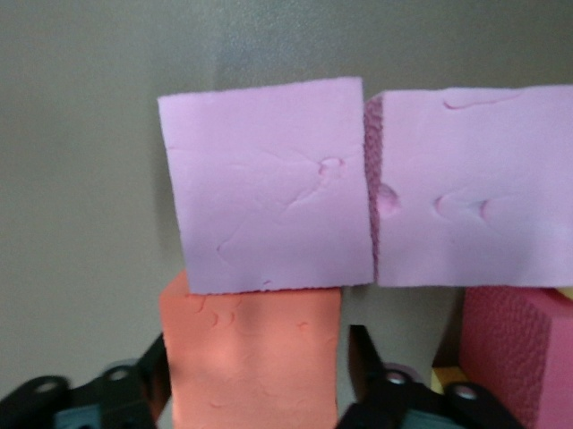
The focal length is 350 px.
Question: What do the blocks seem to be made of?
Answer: They seem to be made of foam.

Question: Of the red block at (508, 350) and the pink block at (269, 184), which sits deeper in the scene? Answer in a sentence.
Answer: That would be the red block.

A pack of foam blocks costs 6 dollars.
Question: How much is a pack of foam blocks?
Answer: A pack of foam blocks costs 6 dollars.

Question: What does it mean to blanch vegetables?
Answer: Boil briefly, then cool in ice water

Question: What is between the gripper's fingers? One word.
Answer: Block

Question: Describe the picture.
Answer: Two light purple foam blocks sit side by side on a plain grey surface, with an orange block between black gripper fingers and a dark pink block below them.

